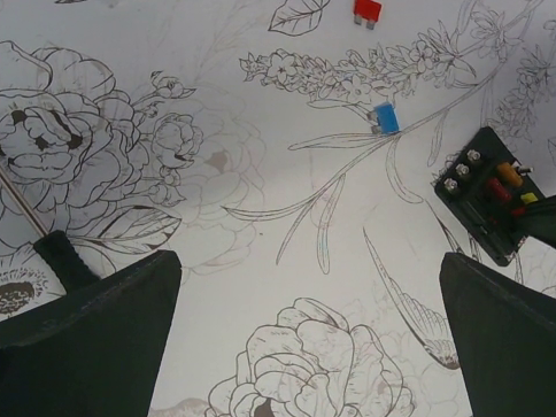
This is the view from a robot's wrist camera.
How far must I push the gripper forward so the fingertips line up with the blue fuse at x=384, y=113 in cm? 16.4 cm along the approach axis.
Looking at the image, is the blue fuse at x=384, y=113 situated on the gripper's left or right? Right, no doubt.
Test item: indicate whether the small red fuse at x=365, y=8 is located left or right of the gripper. Right, no doubt.
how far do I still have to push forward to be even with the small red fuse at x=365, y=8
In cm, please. 21.8 cm along the approach axis.
